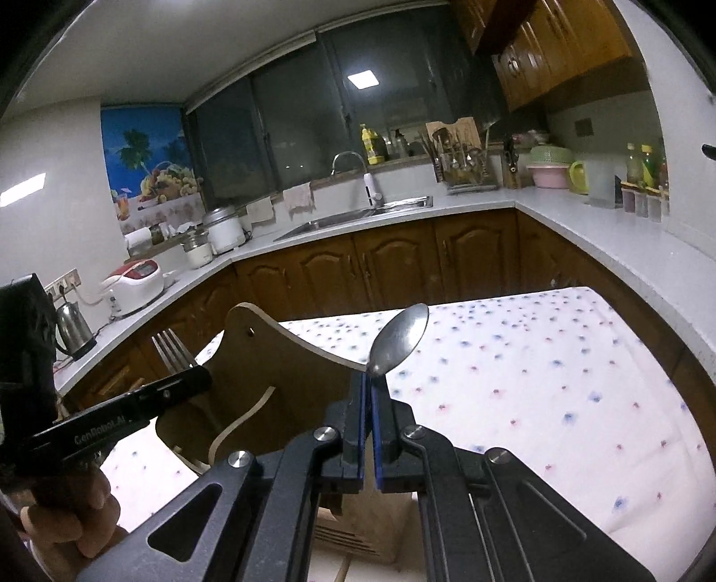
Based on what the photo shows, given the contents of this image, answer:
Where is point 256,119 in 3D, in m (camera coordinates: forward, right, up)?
(1.634, -0.820, 1.434)

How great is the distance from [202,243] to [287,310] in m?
0.692

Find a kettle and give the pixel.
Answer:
[73,329]

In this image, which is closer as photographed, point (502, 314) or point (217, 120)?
point (502, 314)

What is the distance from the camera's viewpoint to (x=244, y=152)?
5.835ft

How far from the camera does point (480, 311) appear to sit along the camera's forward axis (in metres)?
0.406

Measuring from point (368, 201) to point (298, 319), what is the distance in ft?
2.558

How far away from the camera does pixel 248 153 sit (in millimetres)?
1780

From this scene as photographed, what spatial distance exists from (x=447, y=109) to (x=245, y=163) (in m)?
1.540

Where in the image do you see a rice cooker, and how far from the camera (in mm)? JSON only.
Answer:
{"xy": [134, 287], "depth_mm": 867}

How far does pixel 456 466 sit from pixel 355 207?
1.708 m

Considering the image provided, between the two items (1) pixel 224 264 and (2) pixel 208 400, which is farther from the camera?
(1) pixel 224 264

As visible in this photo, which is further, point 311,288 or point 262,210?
point 262,210

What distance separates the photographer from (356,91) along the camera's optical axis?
1420 millimetres

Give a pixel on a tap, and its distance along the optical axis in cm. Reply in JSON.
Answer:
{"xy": [369, 187], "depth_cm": 144.0}

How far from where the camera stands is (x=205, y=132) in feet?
5.682

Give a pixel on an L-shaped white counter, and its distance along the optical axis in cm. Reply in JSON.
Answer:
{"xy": [582, 215], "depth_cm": 57.3}

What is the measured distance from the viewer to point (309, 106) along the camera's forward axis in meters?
1.530

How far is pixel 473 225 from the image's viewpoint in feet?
3.377

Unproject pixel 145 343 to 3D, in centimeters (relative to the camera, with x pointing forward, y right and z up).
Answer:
(84.8, -87.7, -14.5)

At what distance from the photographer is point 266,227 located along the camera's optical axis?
1838 millimetres
